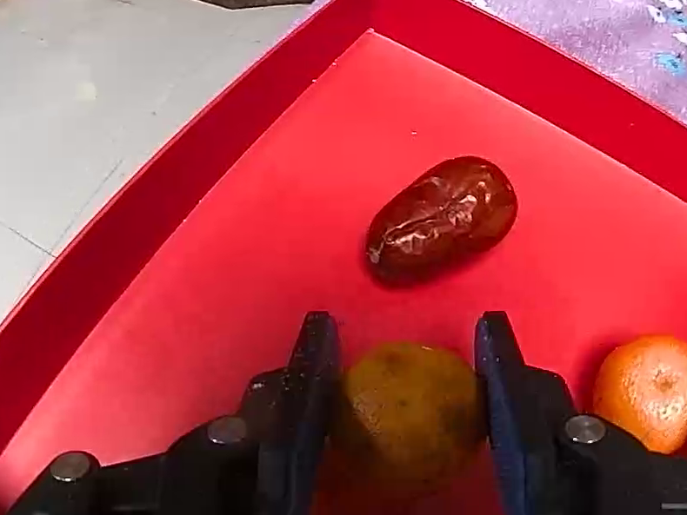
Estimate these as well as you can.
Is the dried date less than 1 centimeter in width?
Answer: no
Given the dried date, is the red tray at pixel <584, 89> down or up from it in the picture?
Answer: up
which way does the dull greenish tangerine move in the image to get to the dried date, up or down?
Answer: up
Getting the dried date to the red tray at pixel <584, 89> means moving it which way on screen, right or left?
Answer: right
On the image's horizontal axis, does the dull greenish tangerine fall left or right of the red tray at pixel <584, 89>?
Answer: left
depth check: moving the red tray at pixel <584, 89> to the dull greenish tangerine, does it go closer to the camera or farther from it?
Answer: closer
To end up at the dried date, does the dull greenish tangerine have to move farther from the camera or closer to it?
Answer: farther
